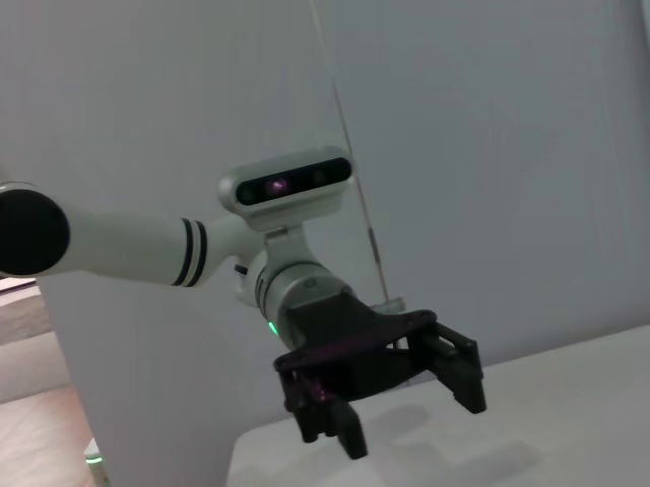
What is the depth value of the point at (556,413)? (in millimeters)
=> Around 622 millimeters.
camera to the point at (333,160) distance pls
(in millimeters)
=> Estimated at 411 millimeters.
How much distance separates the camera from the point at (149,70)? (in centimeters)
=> About 69.3 centimeters from the camera.
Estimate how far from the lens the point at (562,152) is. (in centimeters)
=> Somewhere near 73.8 centimeters.
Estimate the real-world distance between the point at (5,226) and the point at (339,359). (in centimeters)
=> About 21.6 centimeters, straight-line.
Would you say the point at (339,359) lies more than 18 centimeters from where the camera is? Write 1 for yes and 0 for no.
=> 1
